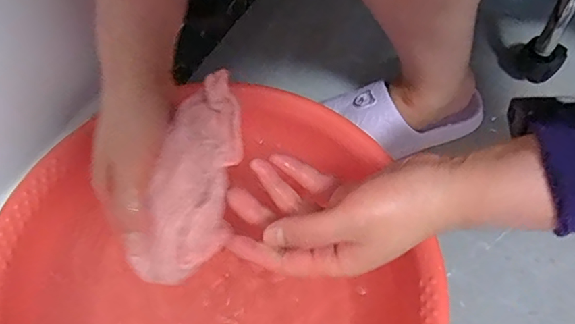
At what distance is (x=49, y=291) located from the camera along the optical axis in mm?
407

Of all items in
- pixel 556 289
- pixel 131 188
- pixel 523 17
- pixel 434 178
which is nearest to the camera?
pixel 434 178

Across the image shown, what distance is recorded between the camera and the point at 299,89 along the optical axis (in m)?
0.61

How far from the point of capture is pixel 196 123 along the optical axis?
32.5 cm

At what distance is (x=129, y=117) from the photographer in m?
0.32

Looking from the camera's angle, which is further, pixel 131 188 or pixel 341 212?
pixel 131 188

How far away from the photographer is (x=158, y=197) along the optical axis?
0.30m

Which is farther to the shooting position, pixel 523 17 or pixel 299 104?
pixel 523 17

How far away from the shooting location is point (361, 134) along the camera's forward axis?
434mm

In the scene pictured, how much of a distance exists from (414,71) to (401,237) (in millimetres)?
249

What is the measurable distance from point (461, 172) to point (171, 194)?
0.573 ft

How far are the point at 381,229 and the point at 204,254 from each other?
0.11 metres

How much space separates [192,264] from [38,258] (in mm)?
188

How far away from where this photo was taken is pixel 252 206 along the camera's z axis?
0.33 meters

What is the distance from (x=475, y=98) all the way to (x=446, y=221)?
0.34 metres

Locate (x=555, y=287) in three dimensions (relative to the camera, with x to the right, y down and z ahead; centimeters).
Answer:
(27.7, 13.0, 49.5)

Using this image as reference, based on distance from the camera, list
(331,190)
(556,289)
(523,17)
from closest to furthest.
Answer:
(331,190) → (556,289) → (523,17)

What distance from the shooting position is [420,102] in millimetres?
508

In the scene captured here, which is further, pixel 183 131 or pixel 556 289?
pixel 556 289

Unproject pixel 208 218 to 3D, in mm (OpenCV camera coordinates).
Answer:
(-52, 37, 312)

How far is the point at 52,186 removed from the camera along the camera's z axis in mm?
414

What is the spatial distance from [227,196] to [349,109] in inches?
9.71

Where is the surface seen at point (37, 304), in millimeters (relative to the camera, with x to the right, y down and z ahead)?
(-206, 118, 394)
